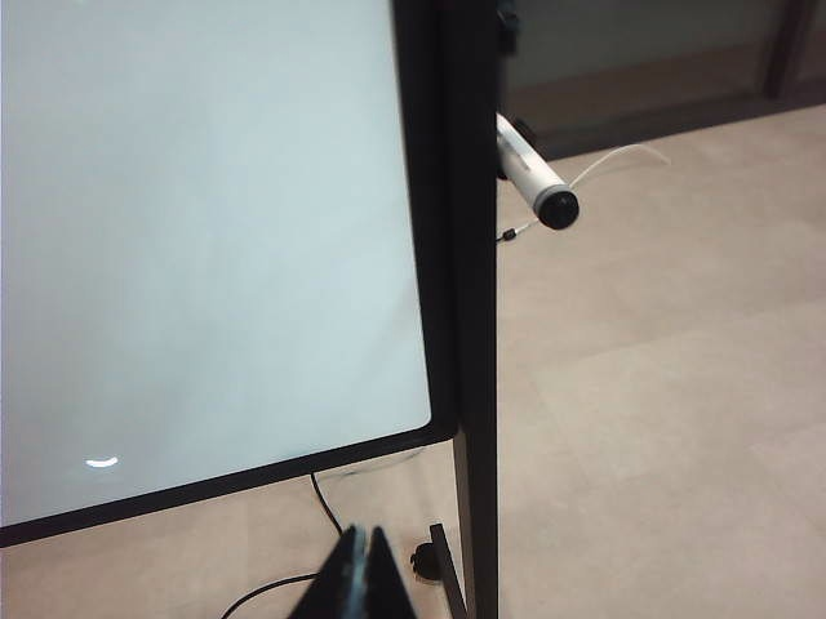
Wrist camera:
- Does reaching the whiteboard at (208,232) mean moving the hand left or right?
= left
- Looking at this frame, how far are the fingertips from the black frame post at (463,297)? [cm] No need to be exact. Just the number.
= 20
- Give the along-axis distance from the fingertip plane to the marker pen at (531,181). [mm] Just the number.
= 157
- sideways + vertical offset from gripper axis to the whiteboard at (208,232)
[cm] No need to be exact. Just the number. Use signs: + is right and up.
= [-9, -2]
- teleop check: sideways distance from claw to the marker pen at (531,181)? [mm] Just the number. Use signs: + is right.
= +48
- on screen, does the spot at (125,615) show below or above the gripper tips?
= below
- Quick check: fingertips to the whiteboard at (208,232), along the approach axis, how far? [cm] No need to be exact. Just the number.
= 17
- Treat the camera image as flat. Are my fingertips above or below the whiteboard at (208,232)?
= below
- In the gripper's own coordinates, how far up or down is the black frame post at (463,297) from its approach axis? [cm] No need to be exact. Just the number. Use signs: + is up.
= -6
